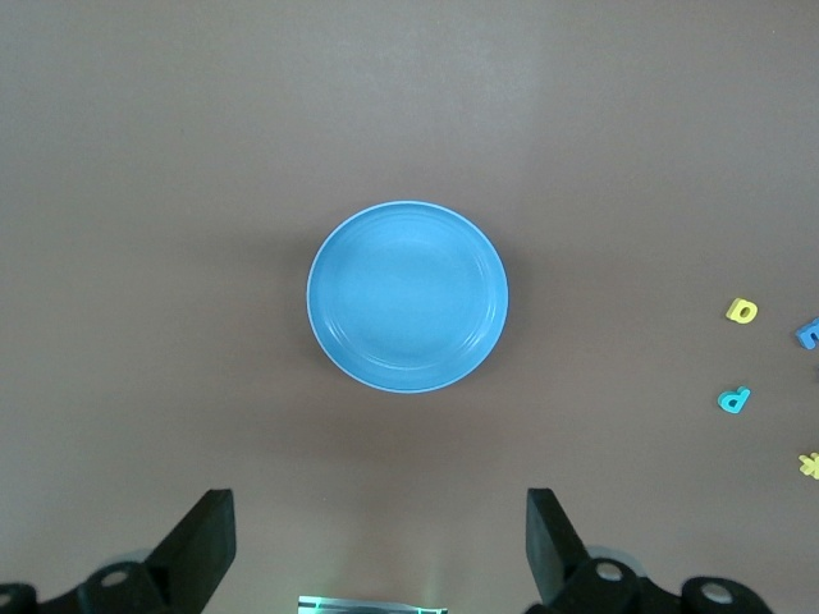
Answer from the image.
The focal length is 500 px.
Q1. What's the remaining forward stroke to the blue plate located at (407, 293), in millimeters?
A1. around 346 millimeters

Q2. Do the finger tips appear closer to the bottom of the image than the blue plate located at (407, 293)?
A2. yes

